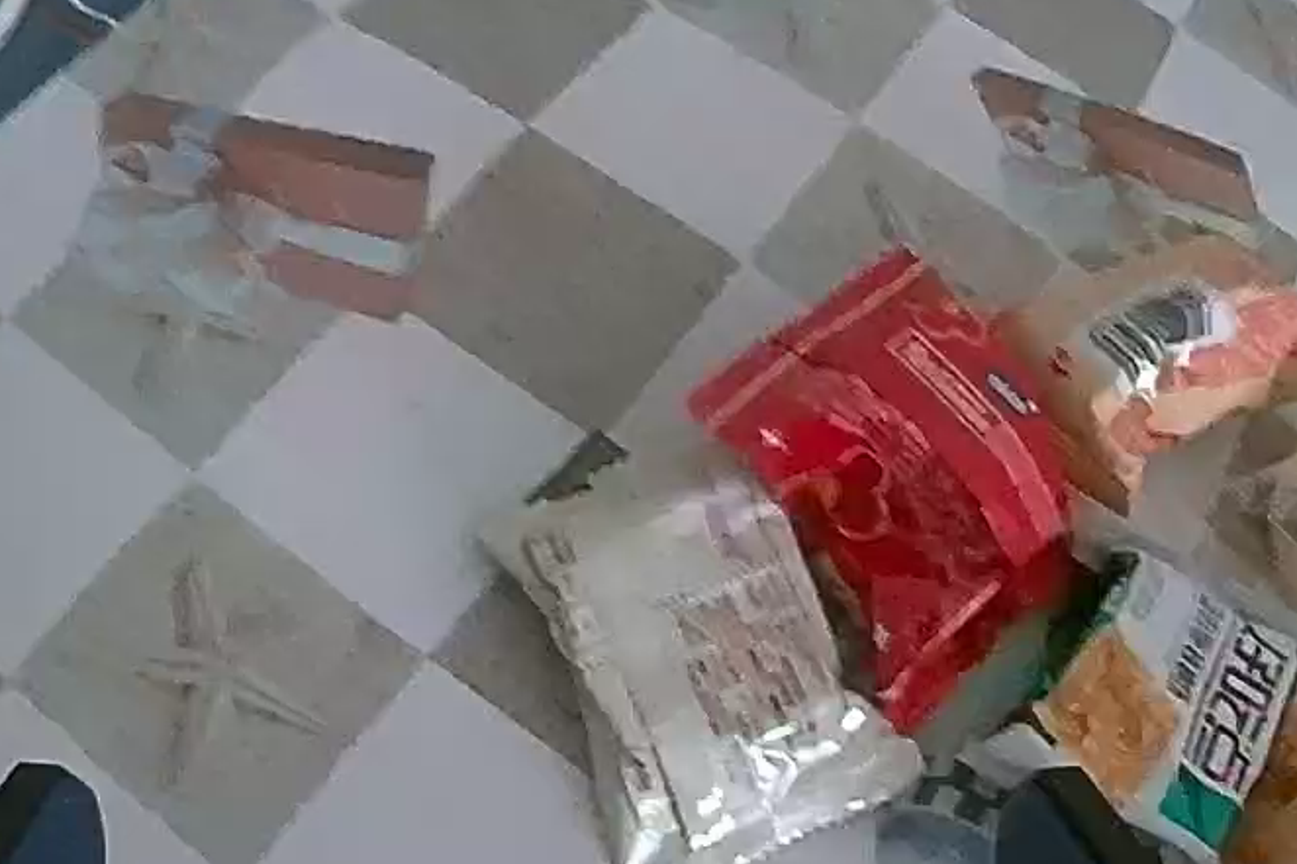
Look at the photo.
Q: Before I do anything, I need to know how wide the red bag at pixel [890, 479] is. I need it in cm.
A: 5.7 centimeters wide.
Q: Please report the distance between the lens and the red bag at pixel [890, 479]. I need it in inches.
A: 9.2 inches, roughly.
